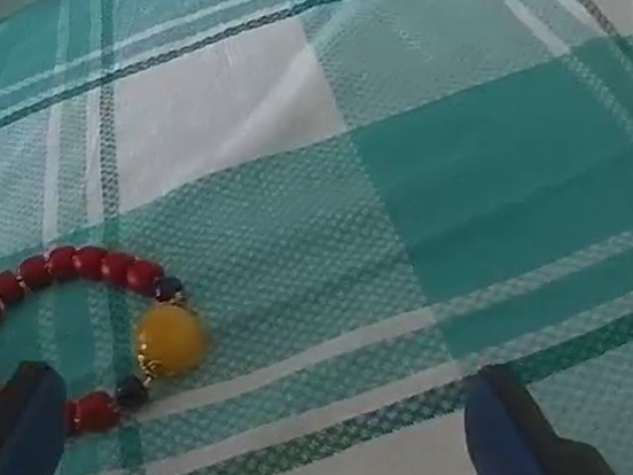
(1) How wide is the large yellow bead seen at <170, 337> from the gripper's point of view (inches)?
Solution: The large yellow bead seen at <170, 337> is roughly 0.7in across.
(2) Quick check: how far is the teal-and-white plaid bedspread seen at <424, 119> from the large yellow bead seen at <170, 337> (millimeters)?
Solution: The distance of the teal-and-white plaid bedspread seen at <424, 119> from the large yellow bead seen at <170, 337> is about 100mm.
